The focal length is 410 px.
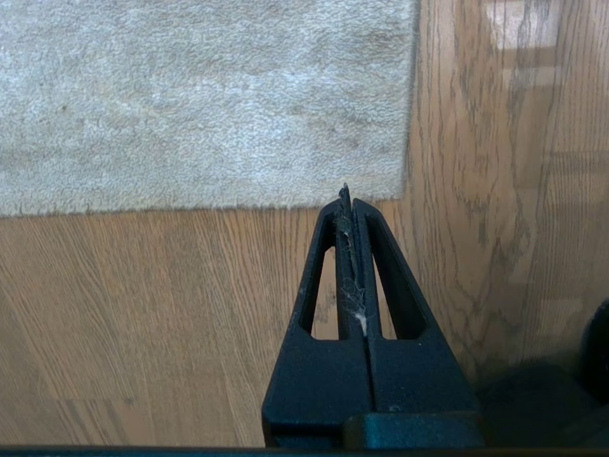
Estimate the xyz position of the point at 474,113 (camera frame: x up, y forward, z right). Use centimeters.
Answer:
(11.4, 40.3, 16.8)

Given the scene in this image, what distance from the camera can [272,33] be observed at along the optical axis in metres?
0.372

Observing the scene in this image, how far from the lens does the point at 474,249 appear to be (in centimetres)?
46.2

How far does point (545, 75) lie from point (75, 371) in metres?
0.671

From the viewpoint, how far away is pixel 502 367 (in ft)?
1.727

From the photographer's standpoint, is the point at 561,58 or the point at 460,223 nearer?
the point at 561,58

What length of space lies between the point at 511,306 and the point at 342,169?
27.6 centimetres

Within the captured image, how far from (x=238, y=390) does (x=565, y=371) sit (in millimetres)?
433

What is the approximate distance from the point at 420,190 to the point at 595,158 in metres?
0.179

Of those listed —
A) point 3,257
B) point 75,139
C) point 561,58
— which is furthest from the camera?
point 3,257

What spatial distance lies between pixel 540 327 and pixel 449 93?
313mm

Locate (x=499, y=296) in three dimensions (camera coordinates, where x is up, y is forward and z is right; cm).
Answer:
(-8.2, 48.5, 23.4)

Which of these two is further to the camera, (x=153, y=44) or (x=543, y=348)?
(x=543, y=348)

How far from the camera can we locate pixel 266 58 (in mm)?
380

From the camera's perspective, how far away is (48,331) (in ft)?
1.781

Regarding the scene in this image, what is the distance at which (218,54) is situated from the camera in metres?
0.383

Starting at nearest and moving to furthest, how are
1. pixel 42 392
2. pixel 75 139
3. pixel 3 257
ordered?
1. pixel 75 139
2. pixel 3 257
3. pixel 42 392

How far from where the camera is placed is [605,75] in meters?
0.382

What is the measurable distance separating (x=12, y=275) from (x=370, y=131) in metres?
0.464

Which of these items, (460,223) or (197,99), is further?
(460,223)

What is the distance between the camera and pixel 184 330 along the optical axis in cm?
52.8

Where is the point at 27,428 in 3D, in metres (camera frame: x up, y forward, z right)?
(-0.300, 0.617, -0.416)

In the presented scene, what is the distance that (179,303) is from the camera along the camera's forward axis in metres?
0.511
